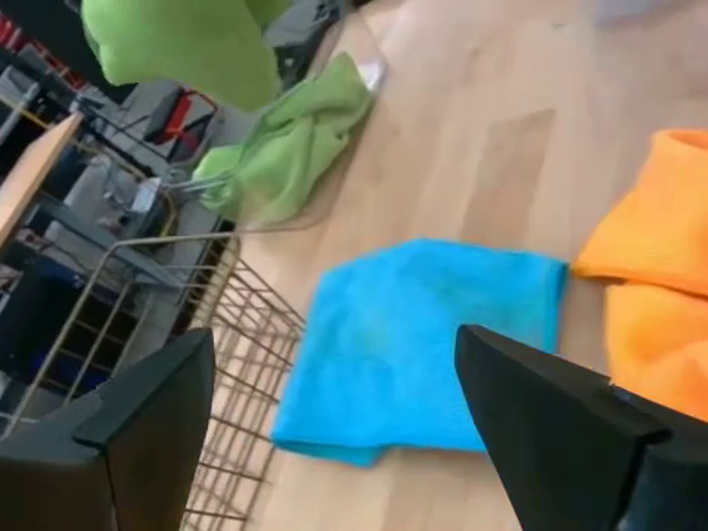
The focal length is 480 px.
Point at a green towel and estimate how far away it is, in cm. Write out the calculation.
Location: (273, 167)
Edge pixels: (216, 210), (371, 93)
Apparent size = √((371 - 216)² + (210 - 93)²) = 194 px
Physical size ≈ 20.8 cm
Depth = focal length × physical size / apparent size = 480 × 20.8 / 194 = 51.5 cm
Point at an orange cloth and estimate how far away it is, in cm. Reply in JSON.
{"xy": [673, 242], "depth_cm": 22.2}
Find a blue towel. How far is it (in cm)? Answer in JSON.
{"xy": [370, 398], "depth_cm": 29.6}
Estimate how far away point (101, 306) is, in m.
2.46
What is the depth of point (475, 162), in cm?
37.9
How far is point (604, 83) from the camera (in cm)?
33.7
